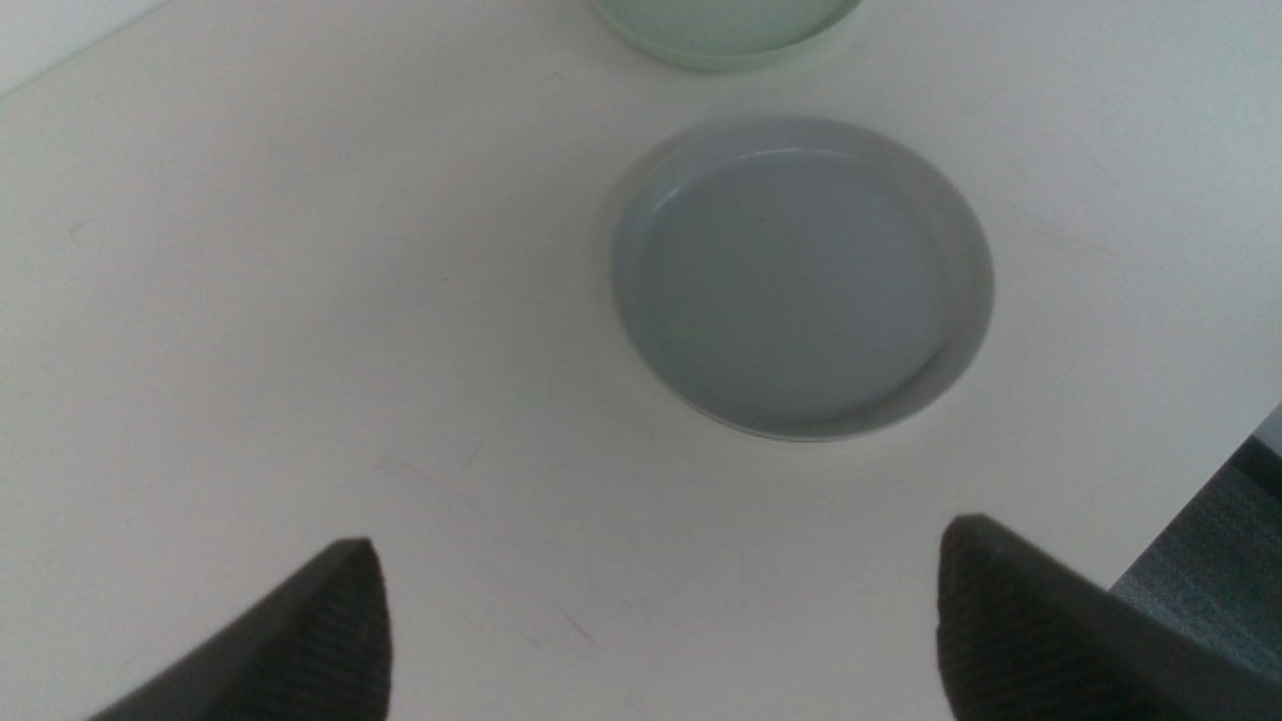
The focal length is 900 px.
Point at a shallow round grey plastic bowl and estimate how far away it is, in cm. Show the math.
Pixel: (802, 271)
Edges: (611, 278), (992, 278)
Size in pixels = 992 - 611 = 381 px
Real size ≈ 18.1 cm
Depth = focal length * real size / size in pixels = 900 * 18.1 / 381 = 42.8 cm
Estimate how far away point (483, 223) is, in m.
0.483
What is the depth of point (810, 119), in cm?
48.4
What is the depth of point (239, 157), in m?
0.513
